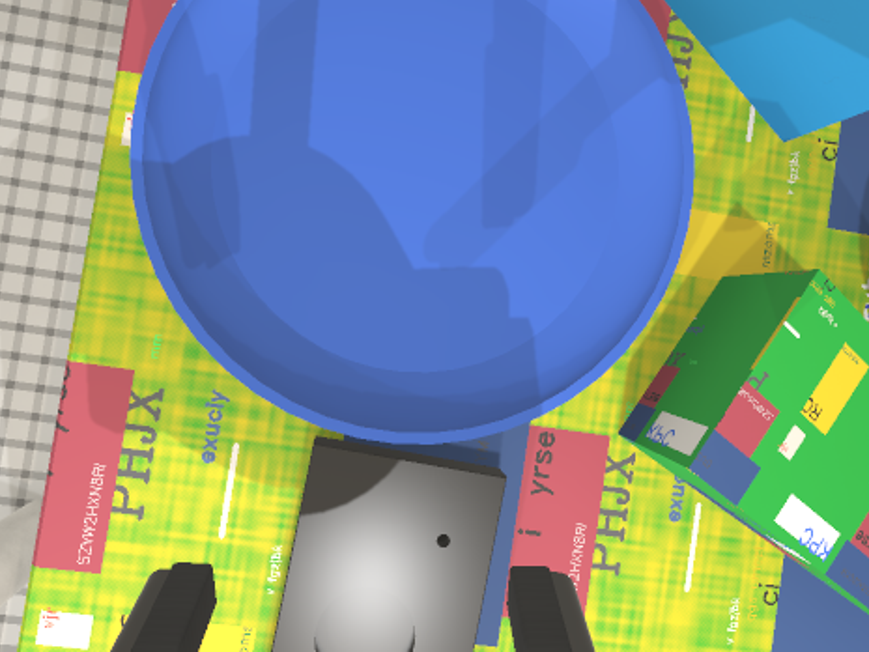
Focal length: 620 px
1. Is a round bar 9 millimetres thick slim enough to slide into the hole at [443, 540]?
no
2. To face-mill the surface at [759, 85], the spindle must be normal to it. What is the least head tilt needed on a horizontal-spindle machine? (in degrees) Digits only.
0
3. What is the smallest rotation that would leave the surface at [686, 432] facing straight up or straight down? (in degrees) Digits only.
90
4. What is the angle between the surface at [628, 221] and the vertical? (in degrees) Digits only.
69
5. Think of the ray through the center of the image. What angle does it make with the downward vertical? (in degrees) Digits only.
7
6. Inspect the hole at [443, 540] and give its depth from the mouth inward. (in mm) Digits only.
5
